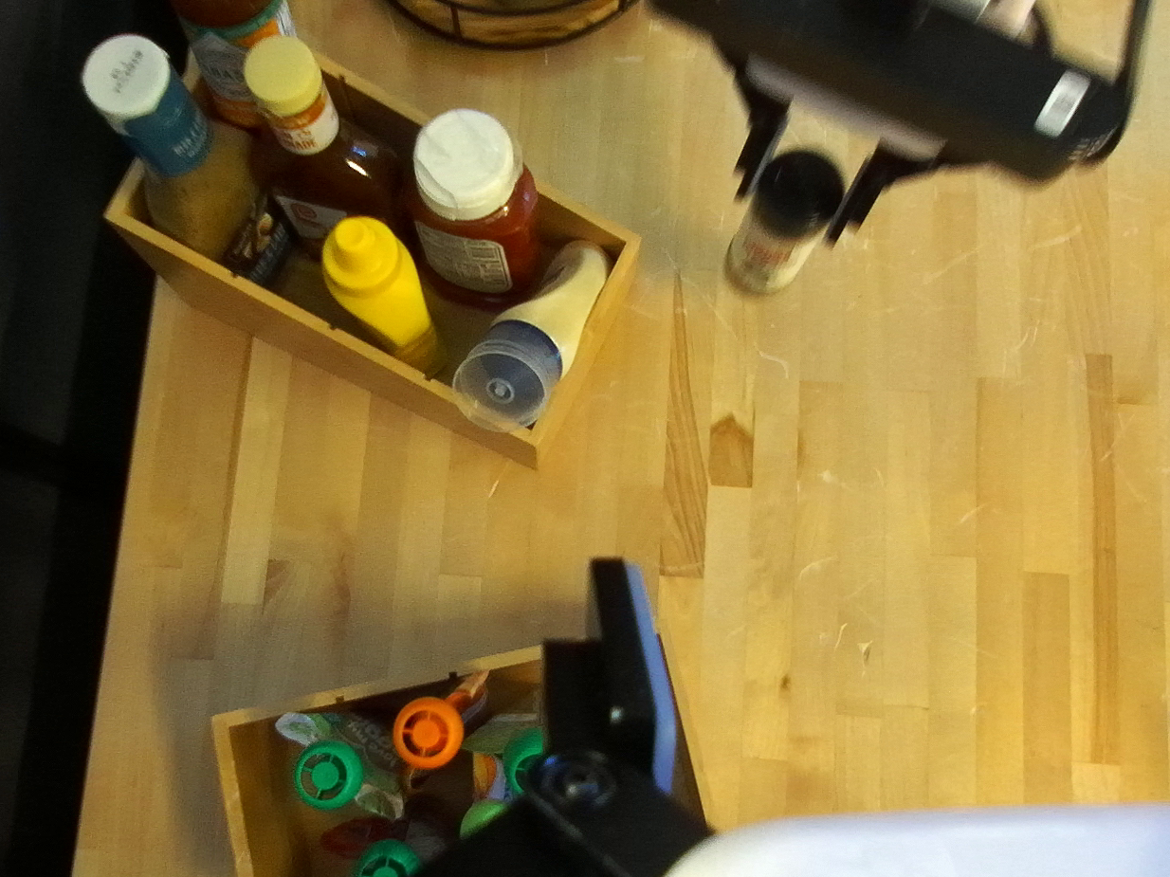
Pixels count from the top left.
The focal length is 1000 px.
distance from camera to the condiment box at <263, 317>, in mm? 608 mm
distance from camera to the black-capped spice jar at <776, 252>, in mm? 548 mm
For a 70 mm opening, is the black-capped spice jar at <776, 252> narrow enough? yes
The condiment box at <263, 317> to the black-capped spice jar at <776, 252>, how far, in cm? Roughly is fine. 30 cm
